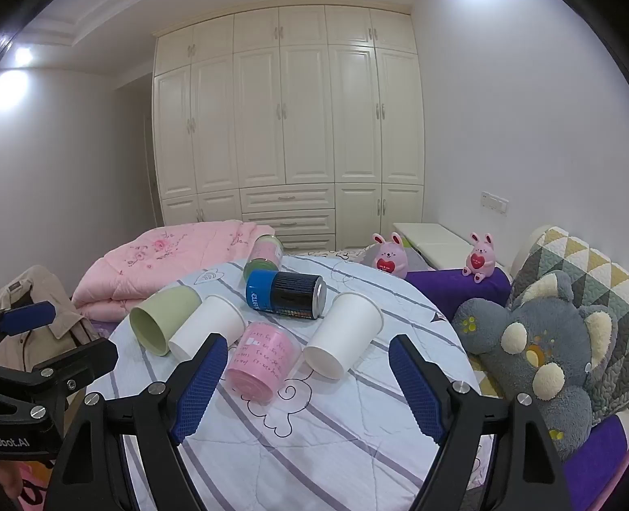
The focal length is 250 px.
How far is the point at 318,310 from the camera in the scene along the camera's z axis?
1.153ft

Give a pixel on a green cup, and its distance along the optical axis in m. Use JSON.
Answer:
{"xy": [162, 319], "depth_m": 0.265}

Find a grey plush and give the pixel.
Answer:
[546, 348]

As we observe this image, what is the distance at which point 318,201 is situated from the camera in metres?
2.029

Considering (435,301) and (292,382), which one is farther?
(435,301)

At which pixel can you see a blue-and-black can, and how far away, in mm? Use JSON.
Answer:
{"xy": [285, 295], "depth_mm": 345}

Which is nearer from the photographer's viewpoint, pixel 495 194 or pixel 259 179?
pixel 495 194

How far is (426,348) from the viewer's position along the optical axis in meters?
0.285

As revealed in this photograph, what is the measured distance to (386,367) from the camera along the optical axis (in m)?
0.262

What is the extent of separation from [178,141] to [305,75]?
47.14 inches

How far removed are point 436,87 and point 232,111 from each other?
63.84 inches

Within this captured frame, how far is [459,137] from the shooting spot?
1315 millimetres

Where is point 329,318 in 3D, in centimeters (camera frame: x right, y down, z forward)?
(1.7, 6.9, 27.0)

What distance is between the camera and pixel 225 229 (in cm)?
143.6

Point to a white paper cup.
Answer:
[208,329]

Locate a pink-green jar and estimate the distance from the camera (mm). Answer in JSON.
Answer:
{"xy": [265, 254], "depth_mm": 435}

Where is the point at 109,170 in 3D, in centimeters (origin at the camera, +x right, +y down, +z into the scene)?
(-242.7, -108.1, 210.7)

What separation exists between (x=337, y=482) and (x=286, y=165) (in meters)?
2.009

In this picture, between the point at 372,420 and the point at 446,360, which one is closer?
the point at 372,420

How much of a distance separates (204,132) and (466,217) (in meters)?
2.072

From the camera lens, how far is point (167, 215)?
6.583ft

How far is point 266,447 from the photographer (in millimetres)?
171
